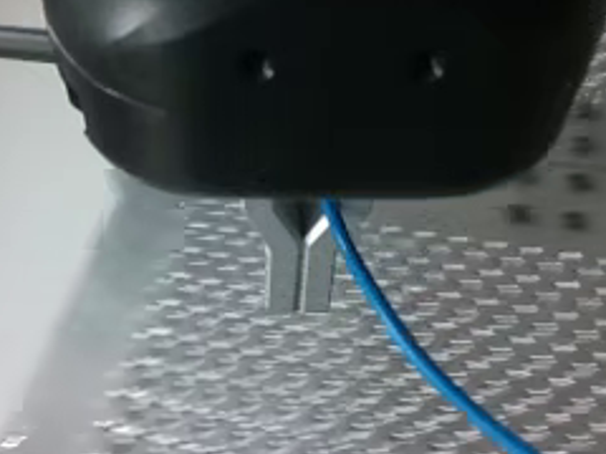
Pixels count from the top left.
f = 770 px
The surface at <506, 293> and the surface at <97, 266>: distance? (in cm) I get 24.7 centimeters.
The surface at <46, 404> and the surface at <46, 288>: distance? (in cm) I get 8.8 centimeters.
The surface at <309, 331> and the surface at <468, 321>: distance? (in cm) I get 8.6 centimeters.
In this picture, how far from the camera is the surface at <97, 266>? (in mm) Roughly 478 millimeters from the viewpoint.
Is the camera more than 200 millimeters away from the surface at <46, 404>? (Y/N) Y.
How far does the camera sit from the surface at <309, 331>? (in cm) I'd estimate 43.1 centimeters.
